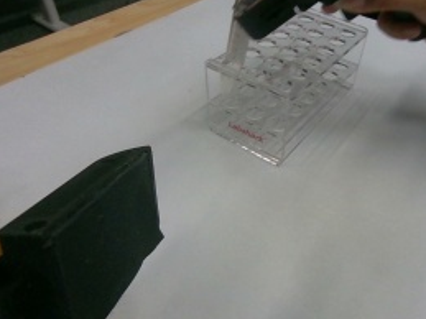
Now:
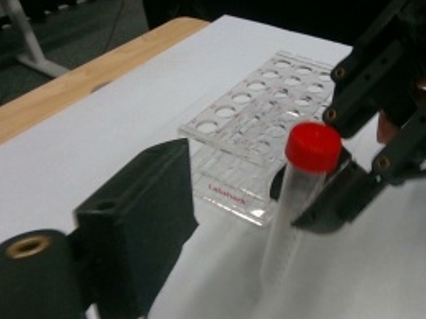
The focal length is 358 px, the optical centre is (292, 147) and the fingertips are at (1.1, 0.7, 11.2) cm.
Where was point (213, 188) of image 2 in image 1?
[232, 125]
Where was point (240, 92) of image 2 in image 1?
[266, 39]
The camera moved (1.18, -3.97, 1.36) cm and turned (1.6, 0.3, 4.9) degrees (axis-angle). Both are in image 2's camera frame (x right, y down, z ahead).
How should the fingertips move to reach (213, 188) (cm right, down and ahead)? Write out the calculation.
In image 1: (232, 125)
Lens distortion: small
With the camera's turn undone = (232, 125) rotated by (-1.6, -0.3, -4.9) degrees = (229, 140)
Parallax in y = 140 - 188 = -48 px
Pixels from centre = 140 - 147 = -7 px
Depth = (focal length × move down - pixels from centre × move ahead) / parallax = (358 × (-3.97) - (-7) × 1.36) / (-48) = (-1421.26 - (-9.52)) / (-48) = -1411.74 / (-48) = 29.4 cm
Right of the camera = (x - centre x) × depth / focal length = (213 - 292) × 29.4 / 358 = -6.5 cm
Down from the camera = (y - centre y) × depth / focal length = (188 - 147) × 29.4 / 358 = 3.4 cm
From the fingertips = (right, down, depth) - fingertips = (-6.5, 3.4, 29.4) - (1.1, 0.7, 11.2) = (-7.6, 2.7, 18.2) cm
If I closed now, would that point be between the fingertips? no
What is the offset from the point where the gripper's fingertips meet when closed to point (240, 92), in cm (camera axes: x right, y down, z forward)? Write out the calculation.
In image 1: (266, 39)
Lens distortion: small
With the camera's turn undone = (266, 39) rotated by (-1.6, -0.3, -4.9) degrees = (256, 52)
Parallax in y = 52 - 92 = -40 px
Pixels from centre = 52 - 147 = -95 px
Depth = (focal length × move down - pixels from centre × move ahead) / parallax = (358 × (-3.97) - (-95) × 1.36) / (-40) = (-1421.26 - (-129.2)) / (-40) = -1292.06 / (-40) = 32.3 cm
Right of the camera = (x - centre x) × depth / focal length = (240 - 292) × 32.3 / 358 = -4.7 cm
Down from the camera = (y - centre y) × depth / focal length = (92 - 147) × 32.3 / 358 = -5.0 cm
From the fingertips = (right, down, depth) - fingertips = (-4.7, -5.0, 32.3) - (1.1, 0.7, 11.2) = (-5.8, -5.7, 21.1) cm
If I closed now, would that point be between the fingertips? no
